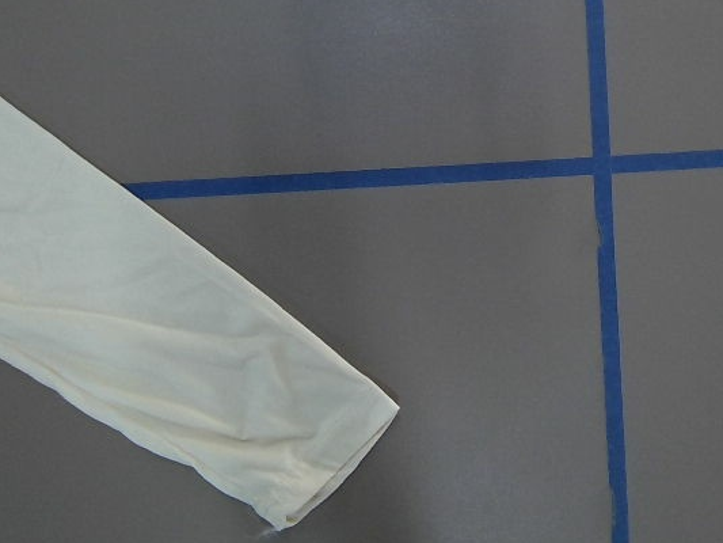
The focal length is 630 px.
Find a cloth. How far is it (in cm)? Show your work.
Position in the image: (102, 300)
Opposite edges: (73, 402), (192, 240)
Apparent size = √((192 - 73)² + (402 - 240)²) = 201 px
Physical size ≈ 11.2 cm
Depth = focal length · physical size / apparent size = 630 · 11.2 / 201 = 35.1 cm
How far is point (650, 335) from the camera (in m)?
0.354
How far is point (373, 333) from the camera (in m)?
0.356
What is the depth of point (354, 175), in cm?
35.5
